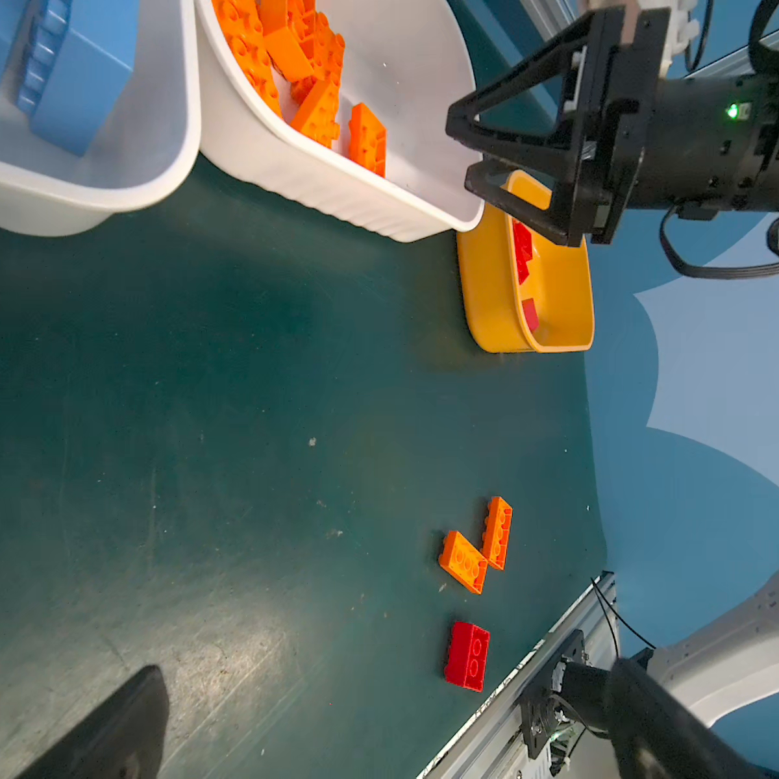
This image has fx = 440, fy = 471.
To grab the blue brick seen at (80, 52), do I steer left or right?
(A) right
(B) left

B

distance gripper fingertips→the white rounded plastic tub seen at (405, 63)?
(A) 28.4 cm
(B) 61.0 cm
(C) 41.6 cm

C

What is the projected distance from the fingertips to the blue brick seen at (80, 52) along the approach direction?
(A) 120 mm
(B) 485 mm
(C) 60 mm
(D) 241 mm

A

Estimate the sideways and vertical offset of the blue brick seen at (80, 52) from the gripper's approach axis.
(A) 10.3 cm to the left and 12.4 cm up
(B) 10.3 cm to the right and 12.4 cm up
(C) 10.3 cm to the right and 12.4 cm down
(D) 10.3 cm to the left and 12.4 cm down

A

